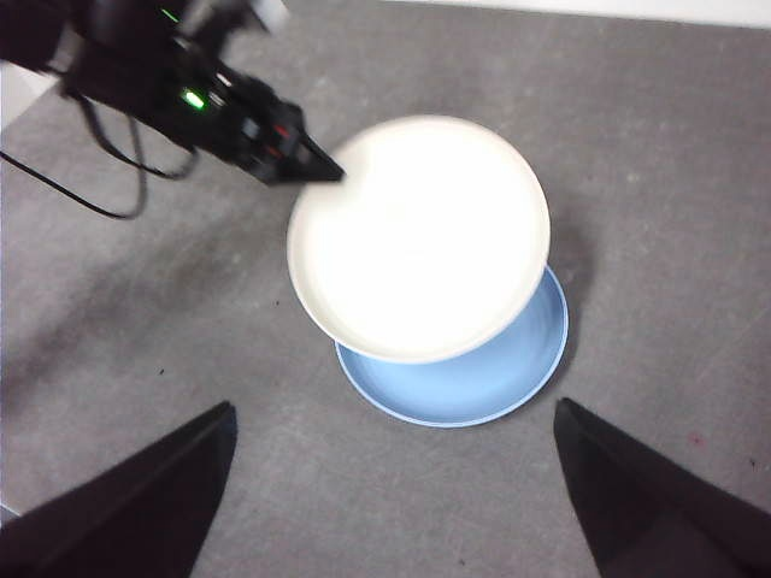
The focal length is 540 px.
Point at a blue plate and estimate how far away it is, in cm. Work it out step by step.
Pixel: (482, 373)
Opposite edges: (366, 399), (567, 327)
Size in pixels = √((567 − 366)² + (399 − 327)²) = 214 px
Real size ≈ 17.2 cm
Depth = focal length × real size / size in pixels = 540 × 17.2 / 214 = 43.4 cm
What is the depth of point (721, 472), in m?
0.387
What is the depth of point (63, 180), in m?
0.688
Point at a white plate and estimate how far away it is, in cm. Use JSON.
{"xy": [419, 236], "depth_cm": 41.6}
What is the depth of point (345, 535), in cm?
40.3
